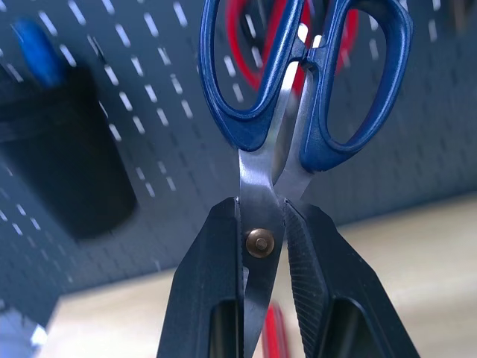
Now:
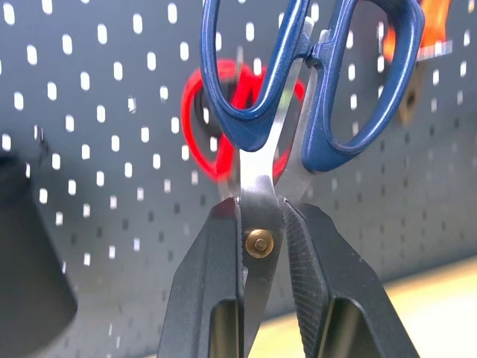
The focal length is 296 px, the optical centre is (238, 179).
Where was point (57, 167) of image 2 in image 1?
[116, 84]
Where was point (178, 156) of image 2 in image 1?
[225, 71]
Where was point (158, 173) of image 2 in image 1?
hidden
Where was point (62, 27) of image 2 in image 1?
out of view
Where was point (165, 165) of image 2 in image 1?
hidden
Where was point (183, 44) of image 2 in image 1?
out of view
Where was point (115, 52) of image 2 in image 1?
out of view
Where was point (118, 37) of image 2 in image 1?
out of view
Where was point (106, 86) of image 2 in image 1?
out of view
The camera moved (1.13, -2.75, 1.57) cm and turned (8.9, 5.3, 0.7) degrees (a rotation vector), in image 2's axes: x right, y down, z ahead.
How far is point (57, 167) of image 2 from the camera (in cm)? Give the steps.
Match in image 1: (116, 84)
Lens distortion: small
With the camera's turn undone = (116, 84) rotated by (-8.9, -5.3, -0.7) degrees = (87, 131)
Parallax in y = 131 − 167 = -36 px
Pixels from centre = 131 − 179 = -48 px
Depth = (focal length × move down − pixels from centre × move ahead) ÷ parallax = (296 × (-2.75) − (-48) × 1.57) ÷ (-36) = (-814 − (-75.36)) ÷ (-36) = -738.64 ÷ (-36) = 20.5 cm
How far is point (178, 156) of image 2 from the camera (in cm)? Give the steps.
Match in image 1: (225, 71)
Lens distortion: small
With the camera's turn undone = (225, 71) rotated by (-8.9, -5.3, -0.7) degrees = (197, 120)
Parallax in y = 120 − 156 = -36 px
Pixels from centre = 120 − 179 = -59 px
Depth = (focal length × move down − pixels from centre × move ahead) ÷ parallax = (296 × (-2.75) − (-59) × 1.57) ÷ (-36) = (-814 − (-92.63)) ÷ (-36) = -721.37 ÷ (-36) = 20.0 cm
